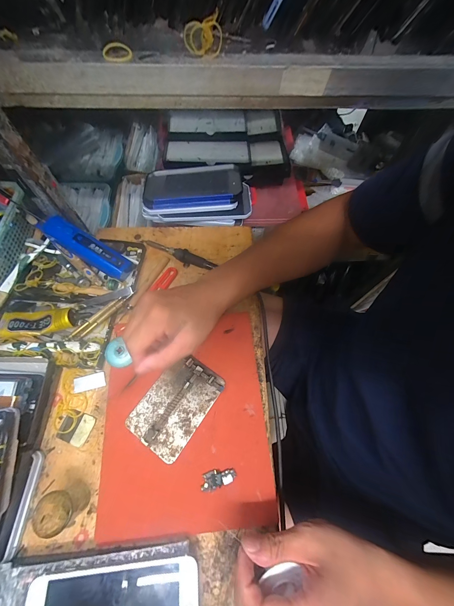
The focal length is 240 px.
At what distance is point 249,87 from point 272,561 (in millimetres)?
462

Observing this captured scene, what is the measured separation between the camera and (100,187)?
0.628 m

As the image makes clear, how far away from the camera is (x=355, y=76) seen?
0.808 ft

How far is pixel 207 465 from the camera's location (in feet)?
0.966

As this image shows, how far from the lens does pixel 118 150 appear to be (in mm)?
686

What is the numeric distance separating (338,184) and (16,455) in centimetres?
70.4

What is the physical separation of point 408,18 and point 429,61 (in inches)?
1.93

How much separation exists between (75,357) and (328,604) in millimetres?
363

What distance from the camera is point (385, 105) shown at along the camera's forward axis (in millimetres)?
274

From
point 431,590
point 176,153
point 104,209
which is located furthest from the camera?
point 104,209

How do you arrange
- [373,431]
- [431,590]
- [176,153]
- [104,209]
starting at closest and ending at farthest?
[431,590], [373,431], [176,153], [104,209]

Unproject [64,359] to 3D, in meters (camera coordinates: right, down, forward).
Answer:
(-0.224, 0.078, 0.334)

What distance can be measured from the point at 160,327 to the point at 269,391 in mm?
190

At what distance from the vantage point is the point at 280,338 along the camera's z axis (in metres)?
0.511

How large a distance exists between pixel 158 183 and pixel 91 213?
0.744 ft

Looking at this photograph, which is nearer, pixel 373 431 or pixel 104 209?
pixel 373 431

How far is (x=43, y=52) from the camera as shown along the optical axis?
0.799 ft

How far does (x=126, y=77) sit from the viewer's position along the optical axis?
24.8 centimetres

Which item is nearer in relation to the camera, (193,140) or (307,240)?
(307,240)

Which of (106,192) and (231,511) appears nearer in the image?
(231,511)

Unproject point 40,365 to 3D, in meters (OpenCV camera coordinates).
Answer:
(-0.248, 0.083, 0.324)

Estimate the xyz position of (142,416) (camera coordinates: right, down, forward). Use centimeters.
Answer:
(-11.0, 14.6, 31.3)

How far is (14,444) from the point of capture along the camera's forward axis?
26.8cm
